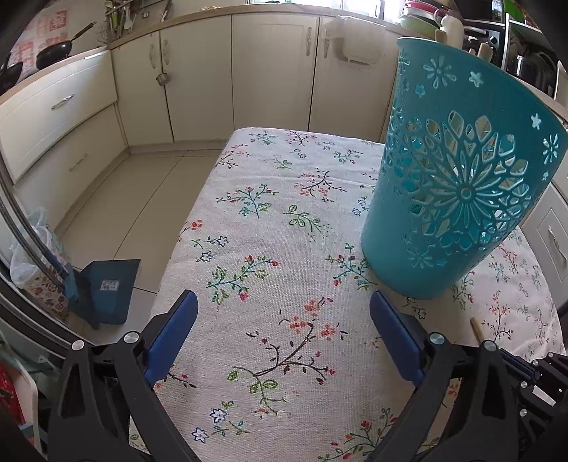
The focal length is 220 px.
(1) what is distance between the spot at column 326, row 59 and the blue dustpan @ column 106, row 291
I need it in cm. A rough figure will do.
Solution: Straight line: 119 centimeters.
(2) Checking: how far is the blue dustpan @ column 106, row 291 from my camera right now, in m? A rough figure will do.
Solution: Estimated at 0.51 meters.
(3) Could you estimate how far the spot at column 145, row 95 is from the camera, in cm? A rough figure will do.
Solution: It's roughly 81 centimeters from the lens.
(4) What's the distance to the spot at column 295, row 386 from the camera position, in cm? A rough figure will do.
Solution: Around 10 centimeters.
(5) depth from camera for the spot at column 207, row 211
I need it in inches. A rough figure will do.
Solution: Estimated at 7 inches.
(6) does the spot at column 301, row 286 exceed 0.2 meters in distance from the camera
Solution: no
